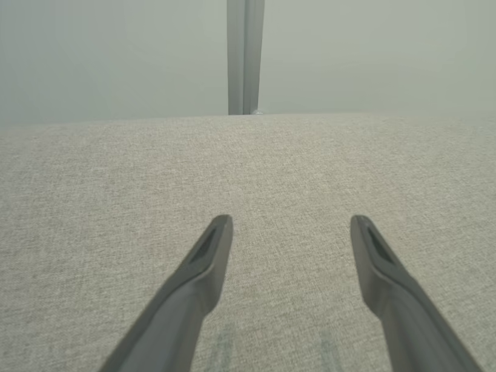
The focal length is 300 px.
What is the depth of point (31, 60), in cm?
47.3
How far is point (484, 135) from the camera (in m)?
0.387
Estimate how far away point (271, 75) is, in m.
0.639
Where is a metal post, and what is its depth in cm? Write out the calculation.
Position in the image: (244, 55)
Edge pixels: (228, 57), (260, 57)
Size in pixels = 260 - 228 = 32 px
True size ≈ 6.8 cm
Distance from the camera = focal length * true size / size in pixels = 300 * 6.8 / 32 = 63.8 cm
